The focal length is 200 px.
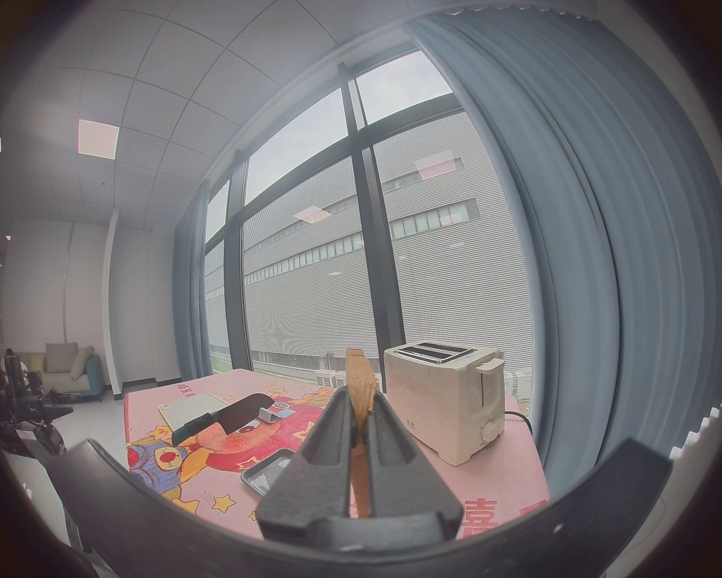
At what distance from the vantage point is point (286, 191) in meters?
1.37

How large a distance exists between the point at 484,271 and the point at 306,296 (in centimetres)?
100.5

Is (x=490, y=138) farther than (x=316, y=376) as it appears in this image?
No

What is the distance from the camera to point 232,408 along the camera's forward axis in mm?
355

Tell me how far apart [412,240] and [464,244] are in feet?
0.74

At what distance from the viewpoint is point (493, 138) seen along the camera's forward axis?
0.46 m

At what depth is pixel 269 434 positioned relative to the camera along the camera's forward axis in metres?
0.34

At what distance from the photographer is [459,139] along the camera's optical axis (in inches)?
28.60

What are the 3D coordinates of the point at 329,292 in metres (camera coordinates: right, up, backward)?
(-0.178, -0.016, -1.140)

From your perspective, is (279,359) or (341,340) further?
(279,359)

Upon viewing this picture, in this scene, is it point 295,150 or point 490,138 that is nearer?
point 490,138

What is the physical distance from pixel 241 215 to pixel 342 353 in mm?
1628

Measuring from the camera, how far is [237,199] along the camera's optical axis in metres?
1.70

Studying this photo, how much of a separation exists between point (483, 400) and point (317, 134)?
5.822ft

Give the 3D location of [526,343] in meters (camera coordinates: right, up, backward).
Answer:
(0.646, -0.212, -0.601)

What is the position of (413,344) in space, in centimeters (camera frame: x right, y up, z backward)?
(12.1, -12.4, -42.5)

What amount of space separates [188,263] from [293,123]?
193.4 centimetres

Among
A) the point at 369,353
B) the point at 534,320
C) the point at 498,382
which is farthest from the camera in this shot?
the point at 369,353

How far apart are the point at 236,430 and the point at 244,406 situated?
6.0 cm

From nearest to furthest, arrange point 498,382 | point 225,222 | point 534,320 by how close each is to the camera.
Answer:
1. point 498,382
2. point 534,320
3. point 225,222

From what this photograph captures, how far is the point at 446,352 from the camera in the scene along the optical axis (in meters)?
0.32

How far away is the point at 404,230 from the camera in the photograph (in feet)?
2.85

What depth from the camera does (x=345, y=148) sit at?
41.81 inches
